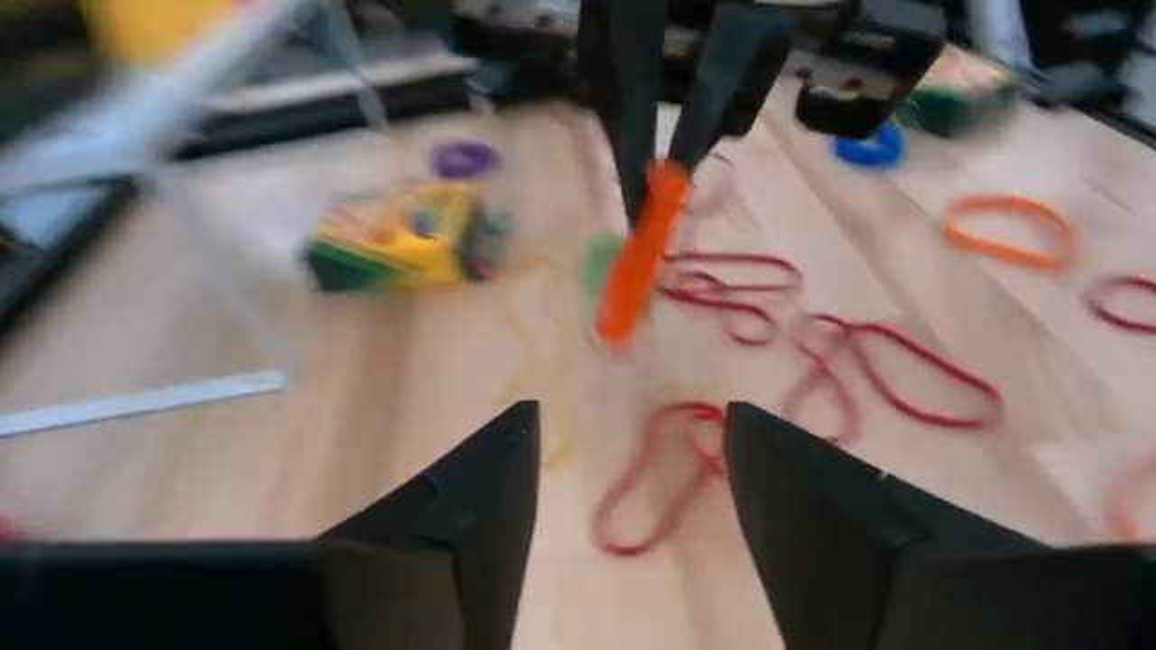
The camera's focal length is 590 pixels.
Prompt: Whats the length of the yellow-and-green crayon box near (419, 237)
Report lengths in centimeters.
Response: ~12.1 cm.

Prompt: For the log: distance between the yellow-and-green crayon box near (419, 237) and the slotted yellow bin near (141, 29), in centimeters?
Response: ~15.9 cm.

